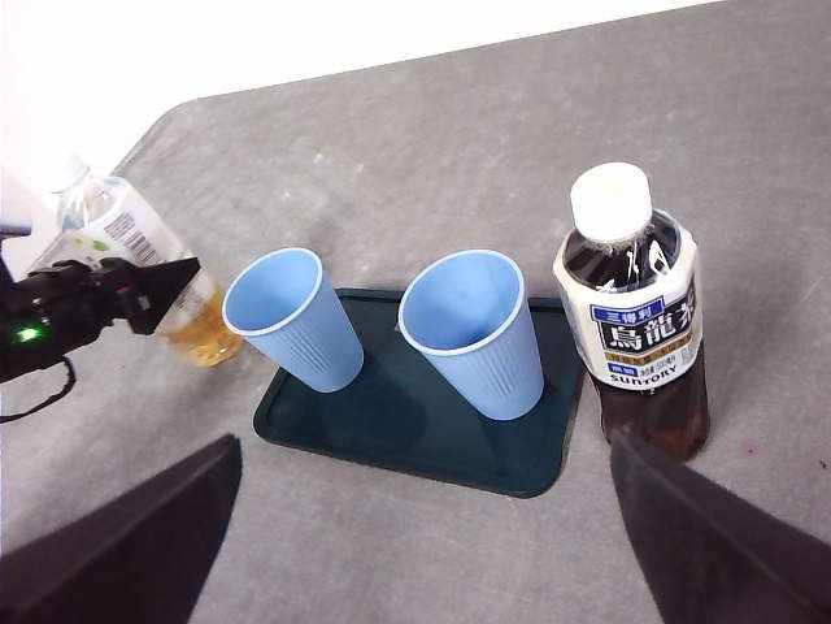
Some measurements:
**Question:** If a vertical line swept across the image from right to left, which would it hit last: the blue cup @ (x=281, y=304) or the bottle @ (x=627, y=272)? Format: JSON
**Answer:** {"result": "the blue cup"}

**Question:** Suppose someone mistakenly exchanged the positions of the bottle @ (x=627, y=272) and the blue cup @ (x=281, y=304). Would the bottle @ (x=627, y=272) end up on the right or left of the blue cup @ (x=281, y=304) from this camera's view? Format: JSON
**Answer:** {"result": "left"}

